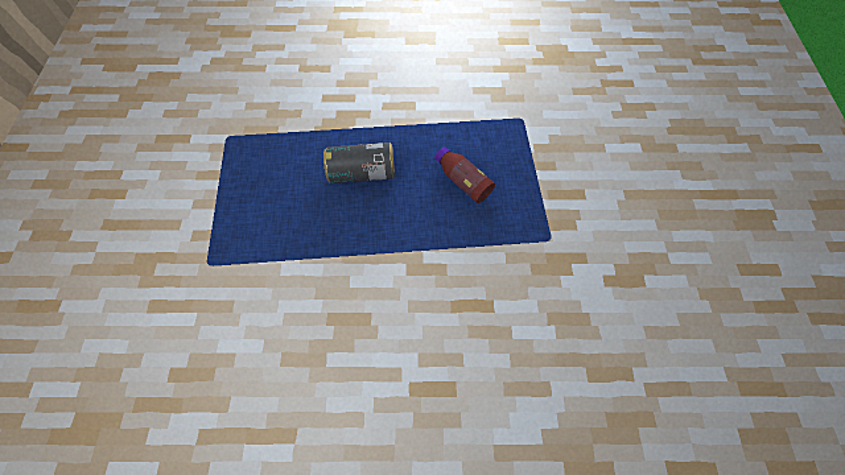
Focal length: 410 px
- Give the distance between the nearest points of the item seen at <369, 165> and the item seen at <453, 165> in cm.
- ~8 centimeters
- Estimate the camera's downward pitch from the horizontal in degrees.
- ~65°
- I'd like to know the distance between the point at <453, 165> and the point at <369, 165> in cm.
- ~15 centimeters
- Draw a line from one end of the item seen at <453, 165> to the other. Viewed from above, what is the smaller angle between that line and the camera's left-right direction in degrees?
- ~48°
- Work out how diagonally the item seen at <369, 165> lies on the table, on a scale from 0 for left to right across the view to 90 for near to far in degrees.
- ~5°
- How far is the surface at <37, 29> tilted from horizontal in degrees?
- ~90°
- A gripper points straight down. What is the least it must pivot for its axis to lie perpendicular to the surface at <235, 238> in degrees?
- ~0°
